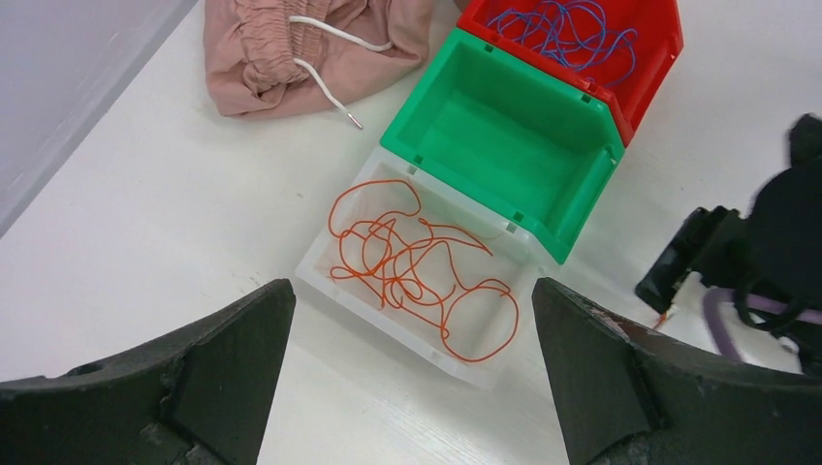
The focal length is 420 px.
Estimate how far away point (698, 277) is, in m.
0.238
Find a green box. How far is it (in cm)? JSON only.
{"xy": [509, 135], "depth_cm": 40.8}
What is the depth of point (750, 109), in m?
0.405
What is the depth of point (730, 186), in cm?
39.4
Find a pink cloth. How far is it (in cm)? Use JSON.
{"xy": [261, 87], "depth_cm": 38.1}
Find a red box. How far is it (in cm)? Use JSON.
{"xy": [632, 101], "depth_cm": 36.4}
